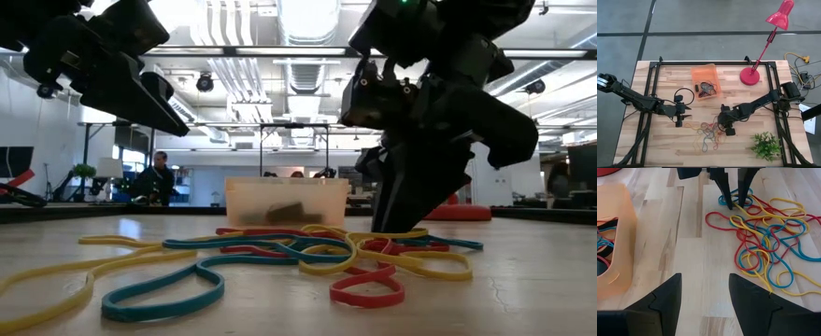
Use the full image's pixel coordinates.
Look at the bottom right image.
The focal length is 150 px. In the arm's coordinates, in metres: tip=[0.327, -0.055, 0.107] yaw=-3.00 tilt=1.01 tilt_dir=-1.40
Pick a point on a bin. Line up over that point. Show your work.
Bin: at (625, 238)
Spot straight below the gripper: (704, 318)
Offset right in the picture ≈ -0.112 m
Offset up in the picture ≈ 0.102 m
Picture right, in the arm's axes = (cos(yaw), sin(yaw)) = (cos(-3.00), sin(-3.00)) = (-0.990, -0.141)
Picture up, in the arm's axes = (-sin(yaw), cos(yaw)) = (0.141, -0.990)
Move = offset right · picture right + offset up · picture up = -0.112 · (-0.990, -0.141) + 0.102 · (0.141, -0.990) = (0.125, -0.085) m
Goal = tip + move = (0.327, -0.055) + (0.125, -0.085) = (0.452, -0.140) m
Length of the move = √(0.125² + (-0.085)²) = 0.151 m
Lined up to begin with (within 0.02 m)? 0.151 ≥ 0.02, so no
